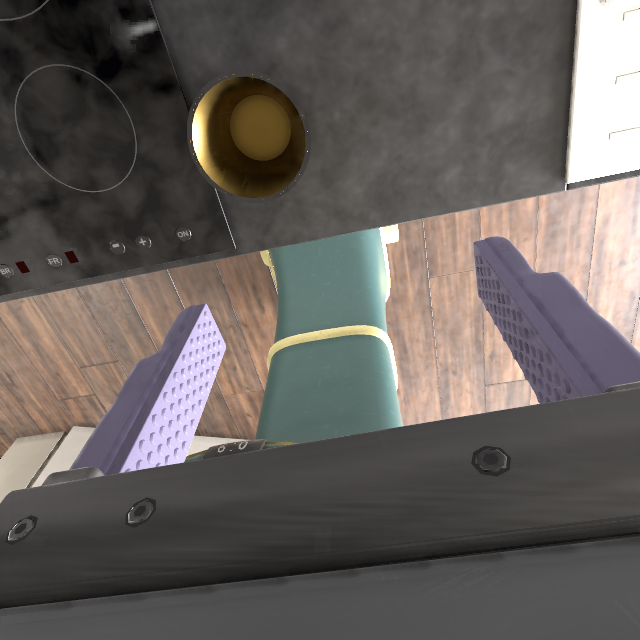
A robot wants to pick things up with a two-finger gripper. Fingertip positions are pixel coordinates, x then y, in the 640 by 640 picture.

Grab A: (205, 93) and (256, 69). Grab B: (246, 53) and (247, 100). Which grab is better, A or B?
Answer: B

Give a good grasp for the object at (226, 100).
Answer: [[225, 48], [234, 113]]

